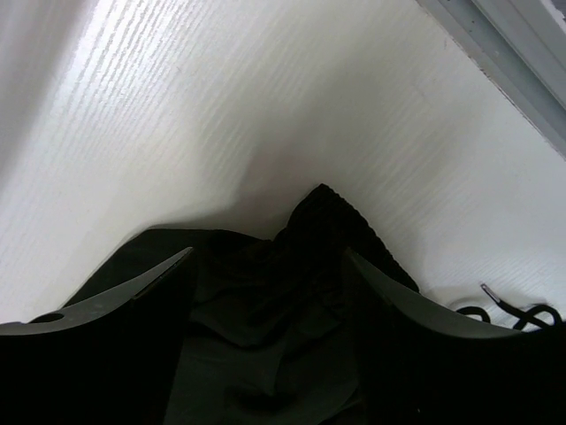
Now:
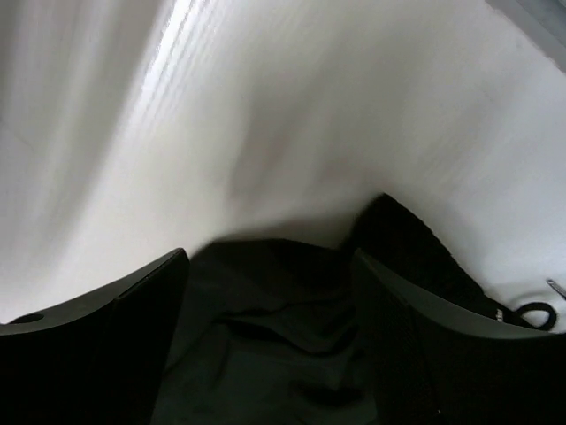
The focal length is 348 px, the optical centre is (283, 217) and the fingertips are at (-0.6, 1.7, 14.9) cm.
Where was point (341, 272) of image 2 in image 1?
[275, 262]
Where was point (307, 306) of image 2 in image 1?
[239, 297]
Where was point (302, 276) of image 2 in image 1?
[234, 265]
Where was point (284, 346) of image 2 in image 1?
[215, 342]
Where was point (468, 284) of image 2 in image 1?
[413, 286]
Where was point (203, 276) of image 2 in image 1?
[134, 263]
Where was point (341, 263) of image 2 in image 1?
[273, 255]
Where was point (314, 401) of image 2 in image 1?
[246, 406]
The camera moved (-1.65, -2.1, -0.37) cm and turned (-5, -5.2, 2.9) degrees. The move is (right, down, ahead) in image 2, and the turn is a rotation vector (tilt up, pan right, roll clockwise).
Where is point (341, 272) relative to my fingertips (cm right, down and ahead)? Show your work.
Match in image 1: (275, 262)
Lens distortion: small
Corrected for the turn = (275, 262) rotated by (5, 5.2, -2.9) degrees = (308, 231)
Disparity in y = 231 - 272 = -41 px
Pixels from centre = 231 - 217 = 14 px
Depth = (focal length × move down - pixels from centre × move ahead) / disparity = (348 × (-2.1) - 14 × (-0.37)) / (-41) = (-730.8 - (-5.18)) / (-41) = -725.62 / (-41) = 17.7 cm
Right of the camera = (x - centre x) × depth / focal length = (341 - 283) × 17.7 / 348 = 2.9 cm
Down from the camera = (y - centre y) × depth / focal length = (272 - 217) × 17.7 / 348 = 2.8 cm
Offset = (right, down, depth) - fingertips = (2.9, 2.8, 17.7) - (-0.6, 1.7, 14.9) = (3.5, 1.1, 2.8) cm
Would closing now pinch that exact spot? no
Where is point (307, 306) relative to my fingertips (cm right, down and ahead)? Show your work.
Match in image 1: (239, 297)
Lens distortion: small
Corrected for the turn = (239, 297) rotated by (5, 5.2, -2.9) degrees = (275, 266)
Disparity in y = 266 - 306 = -40 px
Pixels from centre = 266 - 217 = 49 px
Depth = (focal length × move down - pixels from centre × move ahead) / disparity = (348 × (-2.1) - 49 × (-0.37)) / (-40) = (-730.8 - (-18.13)) / (-40) = -712.67 / (-40) = 17.8 cm
Right of the camera = (x - centre x) × depth / focal length = (307 - 283) × 17.8 / 348 = 1.2 cm
Down from the camera = (y - centre y) × depth / focal length = (306 - 217) × 17.8 / 348 = 4.6 cm
Offset = (right, down, depth) - fingertips = (1.2, 4.6, 17.8) - (-0.6, 1.7, 14.9) = (1.8, 2.9, 2.9) cm
Would closing now pinch that exact spot? no
